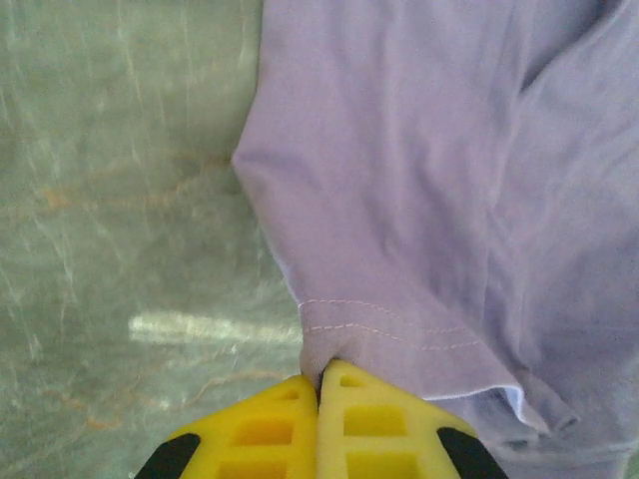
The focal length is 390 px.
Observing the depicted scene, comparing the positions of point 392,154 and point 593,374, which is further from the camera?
point 593,374

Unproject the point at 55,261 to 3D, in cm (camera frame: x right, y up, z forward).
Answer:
(-10.4, -0.9, 15.6)

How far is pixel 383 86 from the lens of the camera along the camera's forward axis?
17.4 cm

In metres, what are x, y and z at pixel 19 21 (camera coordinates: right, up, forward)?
(-0.104, 0.077, 0.137)

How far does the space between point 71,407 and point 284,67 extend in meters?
0.172

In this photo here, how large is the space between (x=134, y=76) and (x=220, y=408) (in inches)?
5.92

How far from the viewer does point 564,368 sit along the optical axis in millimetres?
237

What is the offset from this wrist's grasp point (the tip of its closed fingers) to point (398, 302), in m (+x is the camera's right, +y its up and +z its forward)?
(0.039, 0.005, 0.092)

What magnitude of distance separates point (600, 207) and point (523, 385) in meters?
0.111

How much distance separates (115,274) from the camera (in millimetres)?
163

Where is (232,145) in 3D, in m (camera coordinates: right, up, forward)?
(-0.034, 0.040, 0.163)

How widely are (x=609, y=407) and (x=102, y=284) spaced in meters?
0.293

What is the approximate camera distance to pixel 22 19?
0.138m

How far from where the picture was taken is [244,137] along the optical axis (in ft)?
0.529

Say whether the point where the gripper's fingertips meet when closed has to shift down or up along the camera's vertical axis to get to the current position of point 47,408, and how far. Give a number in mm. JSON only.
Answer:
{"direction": "down", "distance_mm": 38}

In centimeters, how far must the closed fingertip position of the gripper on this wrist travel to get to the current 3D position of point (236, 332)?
9.5

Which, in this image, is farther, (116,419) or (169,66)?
(116,419)

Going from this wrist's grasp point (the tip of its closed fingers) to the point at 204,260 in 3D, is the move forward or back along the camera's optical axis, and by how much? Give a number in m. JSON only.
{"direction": "forward", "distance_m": 0.077}

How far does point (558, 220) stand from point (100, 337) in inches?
9.42

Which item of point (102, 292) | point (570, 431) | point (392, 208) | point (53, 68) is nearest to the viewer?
point (53, 68)

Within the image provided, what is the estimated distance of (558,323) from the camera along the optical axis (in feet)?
0.770

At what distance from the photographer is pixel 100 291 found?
6.41 inches

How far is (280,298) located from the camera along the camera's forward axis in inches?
7.18

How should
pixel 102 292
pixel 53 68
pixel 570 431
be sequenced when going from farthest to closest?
pixel 570 431
pixel 102 292
pixel 53 68

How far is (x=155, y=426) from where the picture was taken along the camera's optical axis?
0.181 m
